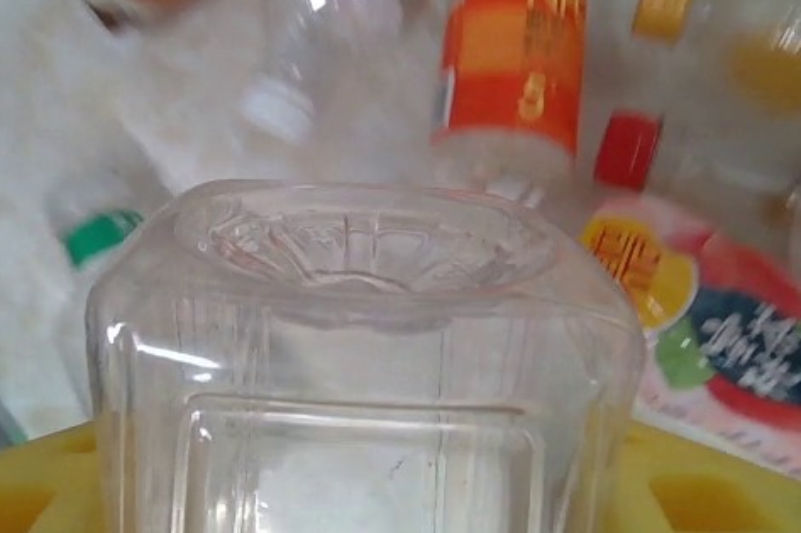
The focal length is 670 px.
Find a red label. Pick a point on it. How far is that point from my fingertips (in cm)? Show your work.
Where the fingertips would meet: pixel (345, 441), depth ≈ 9.3 cm
Red label: pixel (515, 29), depth ≈ 25.5 cm
Forward = object depth − fingertip depth = 25.5 − 9.3 = 16.2 cm
Right of the fingertips ≈ 6.6 cm
Down from the fingertips ≈ -9.7 cm
Straight-line distance = √(forward² + right² + down²) = √(16.2² + 6.6² + (-9.7)²) = 20.0 cm
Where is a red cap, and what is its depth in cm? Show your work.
Location: (632, 136)
Edges: (616, 185), (639, 114)
Span in the image = √((639 − 616)² + (185 − 114)²) = 75 px
True span ≈ 2.9 cm
Distance from the camera = focal length × true span / span in the image = 670 × 2.9 / 75 = 25.9 cm
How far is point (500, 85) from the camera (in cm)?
25.0
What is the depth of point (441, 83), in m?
0.275
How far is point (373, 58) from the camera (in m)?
0.331
